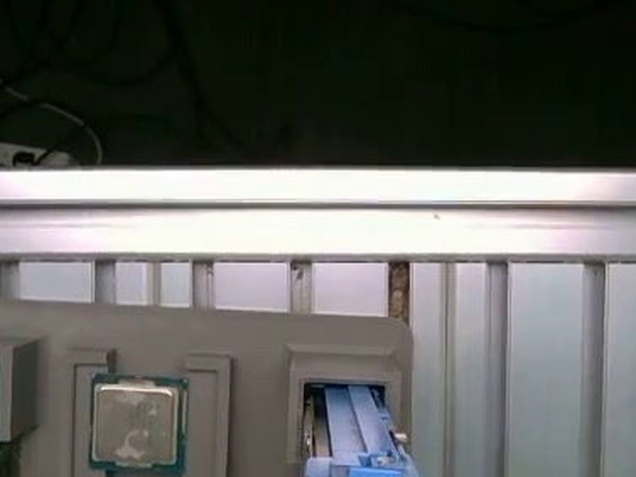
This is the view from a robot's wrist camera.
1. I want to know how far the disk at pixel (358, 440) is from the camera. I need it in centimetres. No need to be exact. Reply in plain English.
Seen from the camera, the disk at pixel (358, 440) lies at a depth of 17 cm.
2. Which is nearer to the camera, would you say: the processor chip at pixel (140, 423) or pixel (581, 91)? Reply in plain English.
In the comparison between the processor chip at pixel (140, 423) and pixel (581, 91), the closer to the camera is the processor chip at pixel (140, 423).
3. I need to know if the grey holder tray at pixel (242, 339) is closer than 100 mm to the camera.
No.
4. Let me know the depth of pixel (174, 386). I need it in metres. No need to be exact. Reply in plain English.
Relative to the camera, pixel (174, 386) sits at a depth of 0.26 m.
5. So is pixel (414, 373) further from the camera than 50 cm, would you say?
No.
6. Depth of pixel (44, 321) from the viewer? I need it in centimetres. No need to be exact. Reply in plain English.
From the lens, pixel (44, 321) is about 27 cm away.
